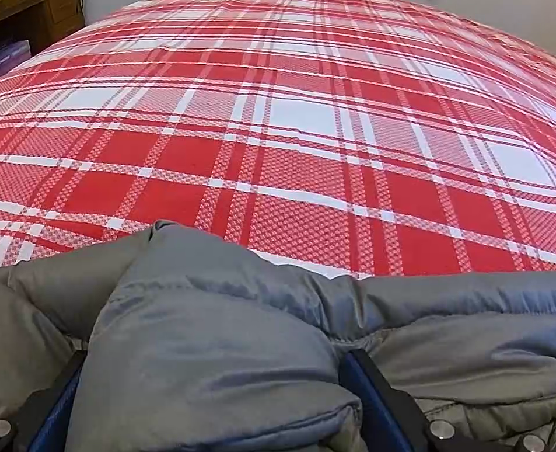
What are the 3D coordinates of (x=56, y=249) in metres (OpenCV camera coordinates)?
(-0.099, 0.009, 0.139)

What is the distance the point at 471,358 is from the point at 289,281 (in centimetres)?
6.9

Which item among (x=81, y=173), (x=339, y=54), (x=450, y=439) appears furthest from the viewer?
(x=339, y=54)

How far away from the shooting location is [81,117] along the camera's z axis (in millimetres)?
222

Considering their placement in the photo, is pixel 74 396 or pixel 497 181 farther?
pixel 497 181

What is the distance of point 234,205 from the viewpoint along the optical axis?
0.17 metres

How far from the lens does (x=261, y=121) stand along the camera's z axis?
8.92 inches

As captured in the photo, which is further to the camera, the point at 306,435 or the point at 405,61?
the point at 405,61

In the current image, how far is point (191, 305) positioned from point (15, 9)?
1.81 meters

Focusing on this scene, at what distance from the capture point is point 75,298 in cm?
10.6

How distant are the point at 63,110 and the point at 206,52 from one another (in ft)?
0.52

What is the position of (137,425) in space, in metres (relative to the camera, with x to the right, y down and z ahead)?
(-0.029, 0.043, 0.065)

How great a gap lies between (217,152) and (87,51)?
30.4 cm

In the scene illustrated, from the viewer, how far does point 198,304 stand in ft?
0.31

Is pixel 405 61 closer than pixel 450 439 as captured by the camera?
No

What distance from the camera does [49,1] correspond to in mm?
1273

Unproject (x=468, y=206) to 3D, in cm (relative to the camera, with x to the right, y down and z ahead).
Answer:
(10.9, -1.3, 18.4)

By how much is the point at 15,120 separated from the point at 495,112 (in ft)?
1.39

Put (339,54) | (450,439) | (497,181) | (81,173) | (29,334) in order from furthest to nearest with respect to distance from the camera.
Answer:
(339,54) > (497,181) > (81,173) > (29,334) > (450,439)

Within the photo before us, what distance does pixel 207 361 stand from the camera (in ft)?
0.26

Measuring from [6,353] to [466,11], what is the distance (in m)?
2.11

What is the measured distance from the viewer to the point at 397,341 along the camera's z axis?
0.11 m

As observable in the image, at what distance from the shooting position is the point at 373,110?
254 millimetres
